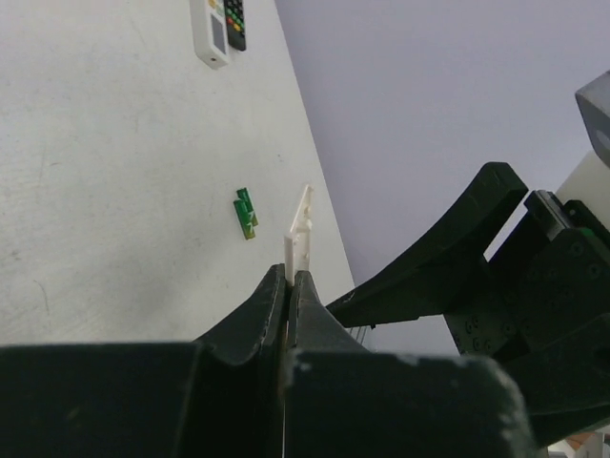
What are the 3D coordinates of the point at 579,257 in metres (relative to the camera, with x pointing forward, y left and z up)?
(0.137, -0.102, -0.009)

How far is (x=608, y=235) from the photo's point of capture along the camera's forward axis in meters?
0.139

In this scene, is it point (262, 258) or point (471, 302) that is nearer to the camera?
point (471, 302)

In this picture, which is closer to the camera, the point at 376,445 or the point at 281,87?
the point at 376,445

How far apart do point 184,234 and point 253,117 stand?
0.221 metres

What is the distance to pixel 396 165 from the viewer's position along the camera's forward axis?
69.3 cm

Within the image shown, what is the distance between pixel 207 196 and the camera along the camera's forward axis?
1.149ft

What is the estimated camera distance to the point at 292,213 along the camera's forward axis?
1.748 ft

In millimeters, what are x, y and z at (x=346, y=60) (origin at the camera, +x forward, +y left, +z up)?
(664, -77, 307)

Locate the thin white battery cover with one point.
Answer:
(302, 224)

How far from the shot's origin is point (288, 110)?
0.595 m

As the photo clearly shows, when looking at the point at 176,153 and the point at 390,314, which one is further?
the point at 176,153

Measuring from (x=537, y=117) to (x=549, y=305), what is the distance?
0.579 meters

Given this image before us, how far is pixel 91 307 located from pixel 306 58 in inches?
23.70

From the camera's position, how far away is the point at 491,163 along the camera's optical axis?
0.539ft

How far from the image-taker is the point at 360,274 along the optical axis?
2.560 feet

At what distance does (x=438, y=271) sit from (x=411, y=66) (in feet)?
1.822

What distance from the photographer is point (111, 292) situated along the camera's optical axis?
235 mm
